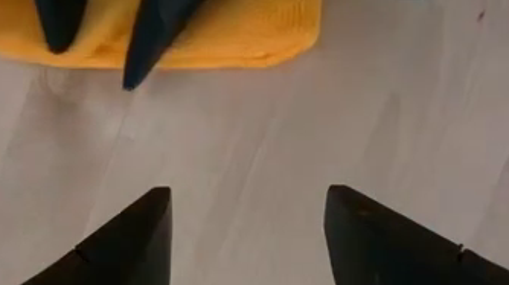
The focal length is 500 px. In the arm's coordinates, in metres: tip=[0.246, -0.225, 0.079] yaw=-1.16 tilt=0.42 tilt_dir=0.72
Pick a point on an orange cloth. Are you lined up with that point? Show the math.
Orange cloth: pixel (252, 28)
Where the gripper would land: (253, 185)
Gap right in the picture ≈ 0.000 m
Gap up in the picture ≈ 0.060 m
Picture right, in the arm's axes = (cos(yaw), sin(yaw)) = (cos(-1.16), sin(-1.16)) = (0.399, -0.917)
Picture up, in the arm's axes = (-sin(yaw), cos(yaw)) = (0.917, 0.399)
Move = gap right · picture right + gap up · picture up = 0.000 · (0.399, -0.917) + 0.060 · (0.917, 0.399) = (0.055, 0.024) m
Goal = tip + move = (0.246, -0.225) + (0.055, 0.024) = (0.301, -0.201) m
Length of the move = √(0.055² + 0.024²) = 0.060 m
Lined up (within 0.02 m)? 0.060 ≥ 0.02, so no
